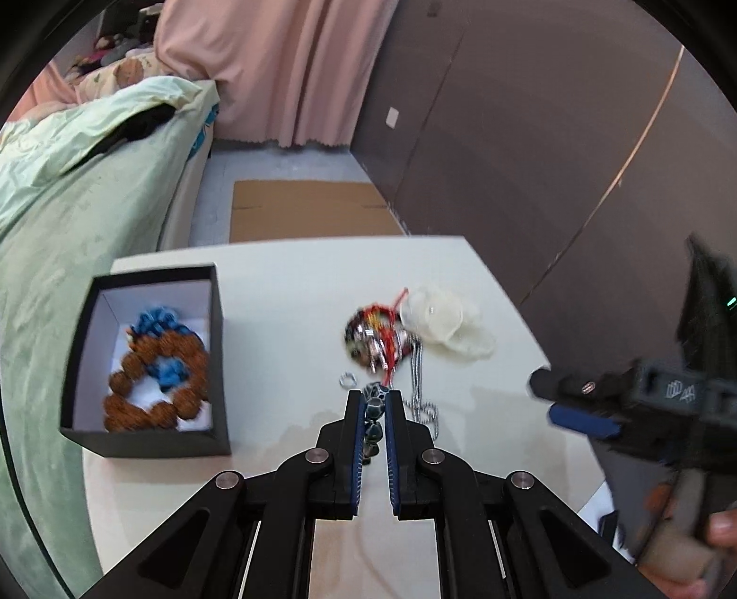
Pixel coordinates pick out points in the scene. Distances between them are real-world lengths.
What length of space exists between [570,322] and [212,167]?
5.220ft

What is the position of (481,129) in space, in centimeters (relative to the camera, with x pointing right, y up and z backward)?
(33.8, 52.6, -73.2)

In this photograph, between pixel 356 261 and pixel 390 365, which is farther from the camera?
pixel 356 261

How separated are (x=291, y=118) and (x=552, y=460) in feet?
5.417

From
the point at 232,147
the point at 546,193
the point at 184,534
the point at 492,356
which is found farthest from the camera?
the point at 232,147

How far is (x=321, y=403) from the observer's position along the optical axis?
0.196 metres

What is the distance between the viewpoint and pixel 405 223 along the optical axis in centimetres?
117.9

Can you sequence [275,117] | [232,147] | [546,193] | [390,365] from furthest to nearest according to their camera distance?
[232,147], [275,117], [546,193], [390,365]

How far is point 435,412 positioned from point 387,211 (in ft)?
3.769

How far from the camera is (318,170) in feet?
4.576

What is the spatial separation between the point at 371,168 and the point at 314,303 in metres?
1.342

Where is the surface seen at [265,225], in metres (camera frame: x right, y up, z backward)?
(-0.375, 0.273, -0.996)

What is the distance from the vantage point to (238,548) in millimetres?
42

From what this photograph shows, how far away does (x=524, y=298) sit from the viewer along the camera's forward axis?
2.219ft

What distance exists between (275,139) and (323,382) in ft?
5.375

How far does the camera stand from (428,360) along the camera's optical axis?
246 millimetres

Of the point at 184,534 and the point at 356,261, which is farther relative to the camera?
the point at 356,261

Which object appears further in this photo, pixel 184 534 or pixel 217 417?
pixel 217 417

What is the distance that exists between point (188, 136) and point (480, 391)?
88.4 cm

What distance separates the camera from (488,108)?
2.242 ft

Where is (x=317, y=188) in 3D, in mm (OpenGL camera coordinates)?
(-231, 509, -1252)

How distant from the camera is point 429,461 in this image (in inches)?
2.75

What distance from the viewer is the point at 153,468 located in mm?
127
